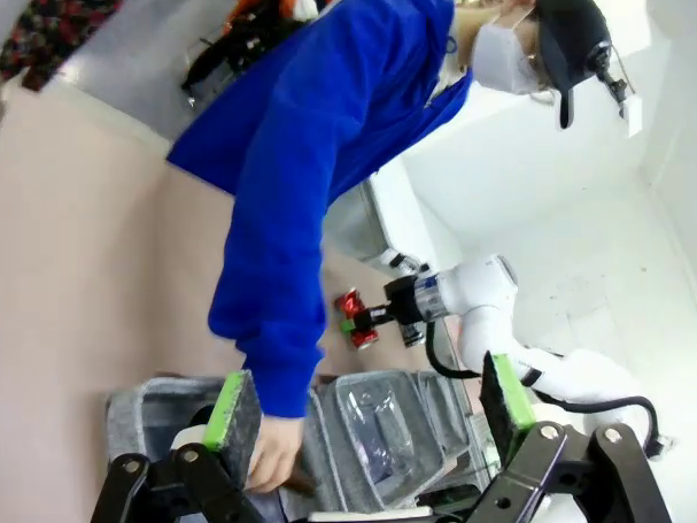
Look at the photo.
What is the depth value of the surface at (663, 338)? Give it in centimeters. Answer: 260.5 cm
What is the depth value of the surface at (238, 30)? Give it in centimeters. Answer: 196.7 cm
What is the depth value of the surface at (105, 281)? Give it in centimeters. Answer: 40.9 cm
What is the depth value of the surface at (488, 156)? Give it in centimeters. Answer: 260.6 cm
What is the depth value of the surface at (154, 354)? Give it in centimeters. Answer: 43.5 cm
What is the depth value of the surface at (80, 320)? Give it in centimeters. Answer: 36.5 cm
